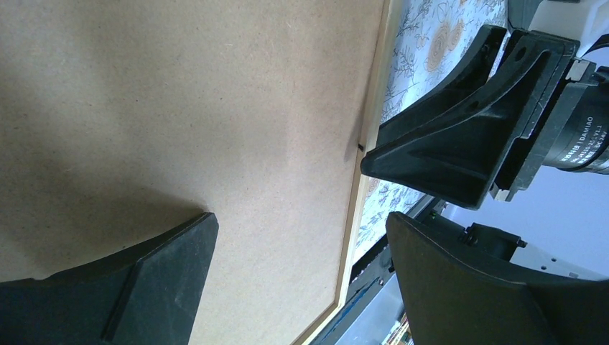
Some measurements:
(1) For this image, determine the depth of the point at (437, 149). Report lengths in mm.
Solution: 196 millimetres
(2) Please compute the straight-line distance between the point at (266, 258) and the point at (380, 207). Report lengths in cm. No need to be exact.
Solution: 19 centimetres
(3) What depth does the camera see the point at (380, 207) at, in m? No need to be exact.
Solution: 0.35 metres
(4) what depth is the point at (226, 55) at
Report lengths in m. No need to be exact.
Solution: 0.12 metres
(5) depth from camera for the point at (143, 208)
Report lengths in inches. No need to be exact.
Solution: 5 inches
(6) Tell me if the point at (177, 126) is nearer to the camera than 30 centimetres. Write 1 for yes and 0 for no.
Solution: 1
